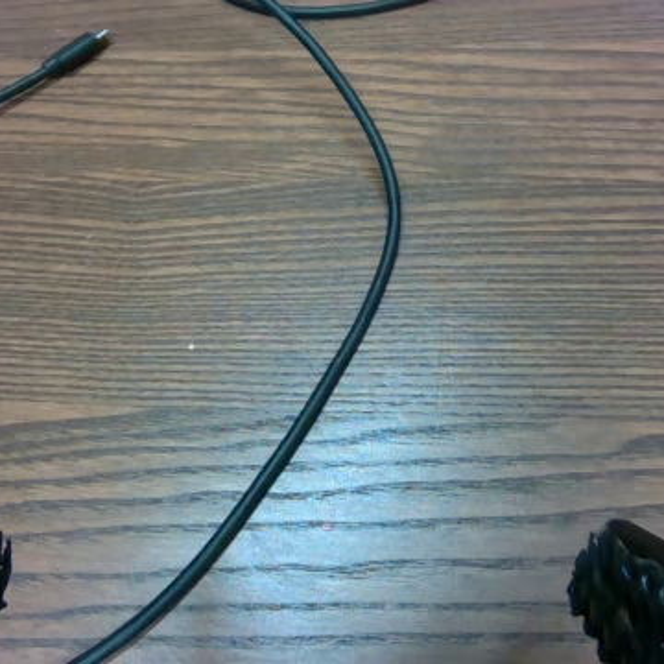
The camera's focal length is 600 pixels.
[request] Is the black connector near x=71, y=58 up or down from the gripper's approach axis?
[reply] up
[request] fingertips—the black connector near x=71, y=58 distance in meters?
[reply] around 0.246 m
